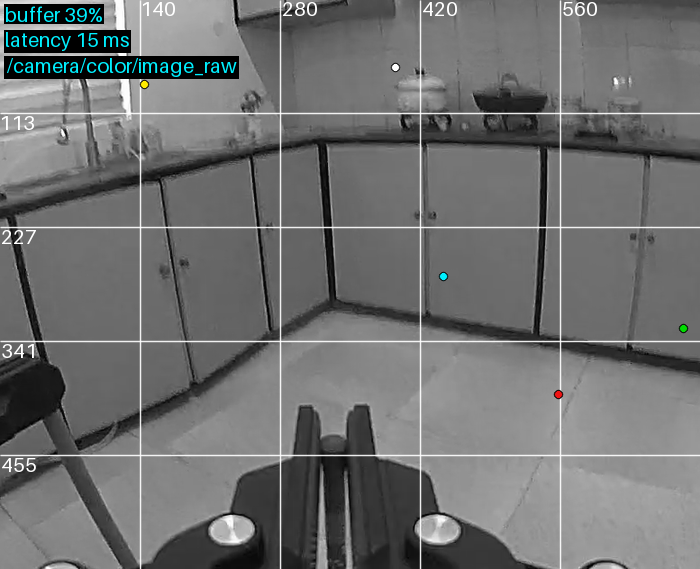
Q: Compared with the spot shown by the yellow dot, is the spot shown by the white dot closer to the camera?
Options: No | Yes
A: No
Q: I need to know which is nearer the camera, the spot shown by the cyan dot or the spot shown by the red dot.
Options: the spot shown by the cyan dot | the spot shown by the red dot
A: the spot shown by the red dot
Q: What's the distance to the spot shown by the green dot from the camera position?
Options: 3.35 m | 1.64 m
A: 1.64 m
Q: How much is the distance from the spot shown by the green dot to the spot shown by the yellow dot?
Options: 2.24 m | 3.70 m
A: 2.24 m
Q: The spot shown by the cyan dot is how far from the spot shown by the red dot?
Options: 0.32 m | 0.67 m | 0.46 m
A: 0.67 m
